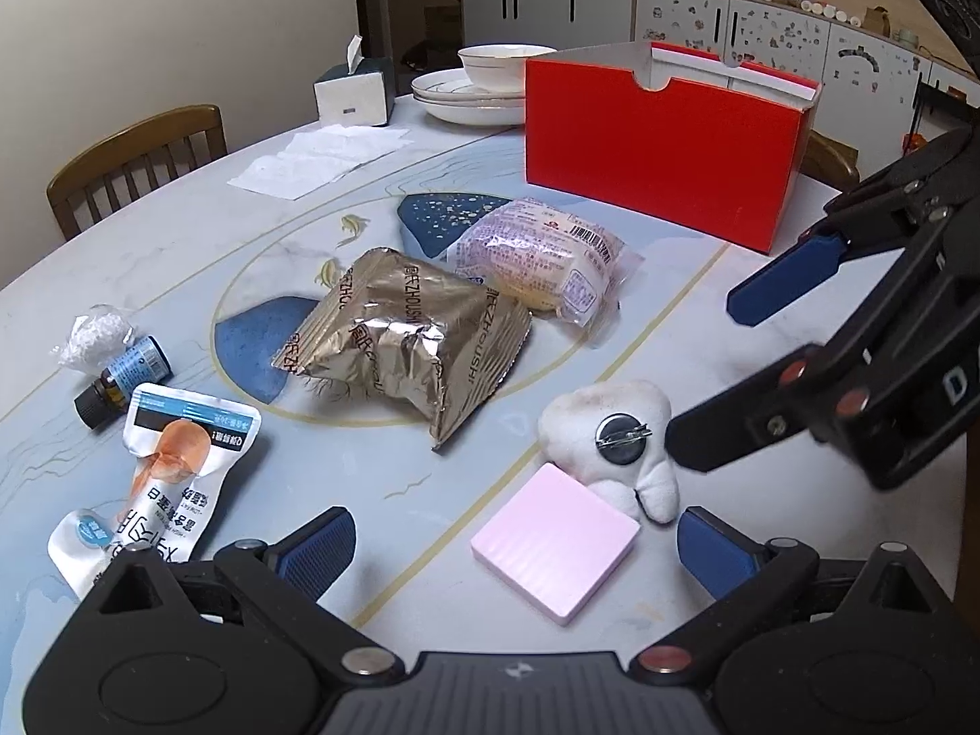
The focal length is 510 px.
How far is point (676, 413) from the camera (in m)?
0.221
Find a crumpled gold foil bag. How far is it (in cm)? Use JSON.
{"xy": [405, 339], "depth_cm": 19.4}
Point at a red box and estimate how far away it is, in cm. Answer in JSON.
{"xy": [666, 143], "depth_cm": 31.7}
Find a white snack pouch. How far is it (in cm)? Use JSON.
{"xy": [162, 481], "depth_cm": 17.2}
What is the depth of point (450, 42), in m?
2.360
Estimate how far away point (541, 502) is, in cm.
17.1
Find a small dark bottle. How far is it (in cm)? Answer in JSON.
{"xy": [121, 380], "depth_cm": 21.2}
